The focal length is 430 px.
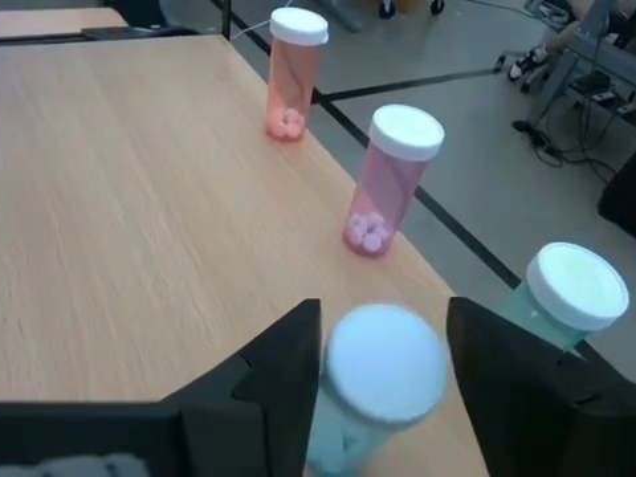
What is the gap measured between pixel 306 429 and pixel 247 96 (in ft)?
0.721

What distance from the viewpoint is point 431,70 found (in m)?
2.726

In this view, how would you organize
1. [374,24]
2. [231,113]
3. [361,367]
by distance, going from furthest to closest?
[374,24]
[231,113]
[361,367]

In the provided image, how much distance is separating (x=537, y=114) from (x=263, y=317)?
2.694m

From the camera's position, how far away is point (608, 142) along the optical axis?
2.341 m

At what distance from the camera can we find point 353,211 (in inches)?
7.47

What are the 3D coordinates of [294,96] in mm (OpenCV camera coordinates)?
(-12, -73, 221)

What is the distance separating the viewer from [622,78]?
196.6cm

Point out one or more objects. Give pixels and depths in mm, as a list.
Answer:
- white cap (379, 361): 88 mm
- teal bottle (569, 304): 112 mm

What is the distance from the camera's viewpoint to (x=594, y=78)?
2.275 metres

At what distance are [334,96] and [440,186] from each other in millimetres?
789

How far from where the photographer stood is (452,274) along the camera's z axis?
156.2cm

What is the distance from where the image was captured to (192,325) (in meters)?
0.155

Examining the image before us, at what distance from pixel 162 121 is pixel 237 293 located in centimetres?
11.7

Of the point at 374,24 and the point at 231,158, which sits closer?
the point at 231,158

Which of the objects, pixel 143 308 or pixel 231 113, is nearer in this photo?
pixel 143 308

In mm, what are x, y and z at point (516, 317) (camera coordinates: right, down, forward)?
(61, 24, 129)

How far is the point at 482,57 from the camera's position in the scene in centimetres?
302.9
